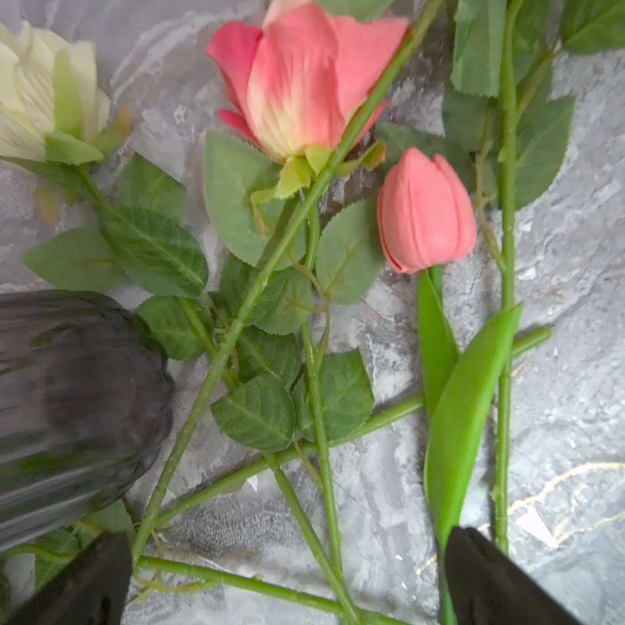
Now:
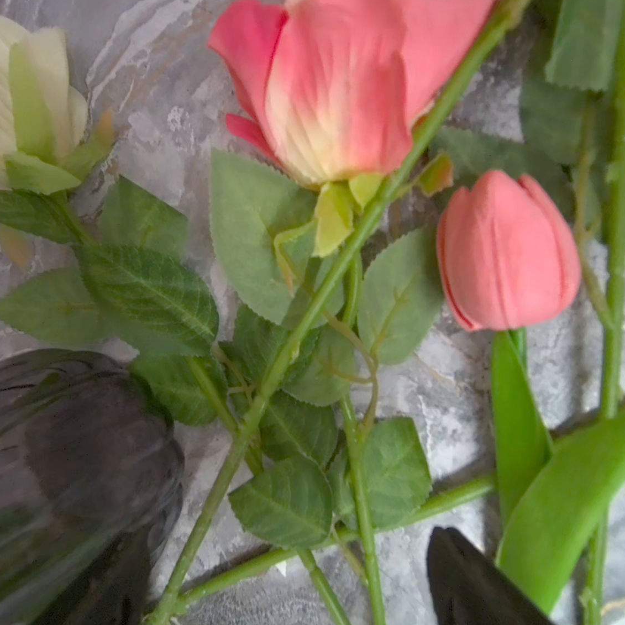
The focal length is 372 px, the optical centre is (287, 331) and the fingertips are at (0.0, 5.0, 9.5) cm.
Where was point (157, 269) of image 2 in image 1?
[160, 229]
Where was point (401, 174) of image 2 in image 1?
[343, 148]
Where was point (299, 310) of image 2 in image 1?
[270, 254]
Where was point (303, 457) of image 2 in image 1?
[271, 374]
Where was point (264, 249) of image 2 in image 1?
[245, 207]
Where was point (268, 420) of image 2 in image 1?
[245, 352]
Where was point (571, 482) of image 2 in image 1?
[469, 378]
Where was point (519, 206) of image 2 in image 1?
[426, 172]
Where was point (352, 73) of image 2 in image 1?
[306, 74]
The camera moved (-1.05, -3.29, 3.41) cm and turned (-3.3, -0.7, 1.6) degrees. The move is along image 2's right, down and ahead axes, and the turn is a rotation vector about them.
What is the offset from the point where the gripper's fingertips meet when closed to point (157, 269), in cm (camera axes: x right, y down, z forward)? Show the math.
In image 1: (160, 229)
Lens distortion: small
Without the rotation = (160, 229) rotated by (3.3, 0.7, -1.6) degrees = (160, 210)
Shift in y = 210 - 269 = -59 px
Pixels from centre = 210 - 331 = -121 px
Depth = (focal length · move down - pixels from centre · move ahead) / shift = (372 · (-3.29) - (-121) · 3.41) / (-59) = (-1223.88 - (-412.61)) / (-59) = -811.27 / (-59) = 13.8 cm
Right of the camera = (x - centre x) · depth / focal length = (157 - 287) · 13.8 / 372 = -4.8 cm
Down from the camera = (y - centre y) · depth / focal length = (269 - 331) · 13.8 / 372 = -2.3 cm
From the fingertips = (right, down, depth) - fingertips = (-4.8, -2.3, 13.8) - (0.0, 5.0, 9.5) = (-4.8, -7.3, 4.3) cm
Between the fingers? no
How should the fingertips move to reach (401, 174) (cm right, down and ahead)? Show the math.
In image 1: (343, 148)
Lens distortion: small
Without the rotation = (343, 148) rotated by (3.3, 0.7, -1.6) degrees = (344, 119)
Shift in x = 344 - 401 = -57 px
Pixels from centre = 344 - 287 = 57 px
Depth = (focal length · move right - pixels from centre · move ahead) / shift = (372 · (-1.05) - 57 · 3.41) / (-57) = (-390.6 - 194.37) / (-57) = -584.97 / (-57) = 10.3 cm
Right of the camera ≈ 3.2 cm
Down from the camera ≈ -4.1 cm
From the fingertips = (right, down, depth) - fingertips = (3.2, -4.1, 10.3) - (0.0, 5.0, 9.5) = (3.2, -9.1, 0.8) cm
Between the fingers? no
